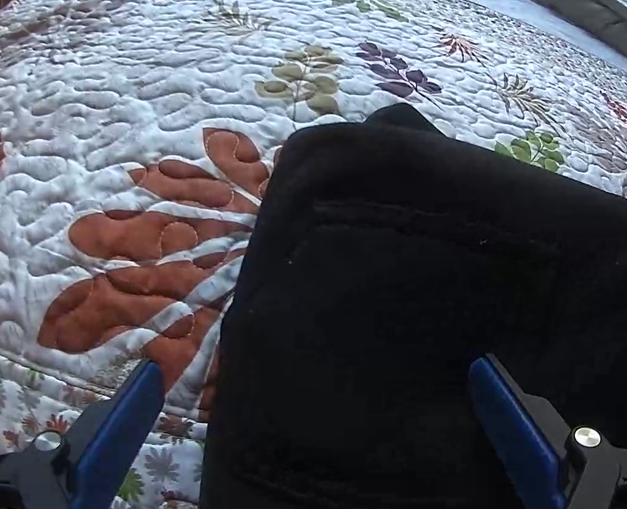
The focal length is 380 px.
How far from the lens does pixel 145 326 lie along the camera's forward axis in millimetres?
139

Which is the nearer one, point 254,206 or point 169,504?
point 169,504

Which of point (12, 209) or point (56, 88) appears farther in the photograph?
point (56, 88)

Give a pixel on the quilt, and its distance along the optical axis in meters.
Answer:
[119, 90], 0.209 meters

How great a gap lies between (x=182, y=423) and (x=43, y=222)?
4.57 inches

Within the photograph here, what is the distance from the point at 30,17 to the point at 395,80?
39.7 cm

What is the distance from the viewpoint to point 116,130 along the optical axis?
0.189m

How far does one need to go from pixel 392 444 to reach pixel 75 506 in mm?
90

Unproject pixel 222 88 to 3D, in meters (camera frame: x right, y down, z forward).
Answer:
(-0.058, -0.106, 0.222)

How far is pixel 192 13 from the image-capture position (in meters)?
0.282

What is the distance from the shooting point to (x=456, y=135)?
24.0cm

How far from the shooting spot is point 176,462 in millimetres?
118

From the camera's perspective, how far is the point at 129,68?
0.224 m

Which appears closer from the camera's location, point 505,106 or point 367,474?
point 367,474

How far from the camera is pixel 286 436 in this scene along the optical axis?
0.106 m

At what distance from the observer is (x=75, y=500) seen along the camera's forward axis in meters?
0.054

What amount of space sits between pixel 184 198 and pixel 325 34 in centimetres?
21.3

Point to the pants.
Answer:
(473, 313)

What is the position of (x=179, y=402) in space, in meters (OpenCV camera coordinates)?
(-0.050, 0.055, 0.129)
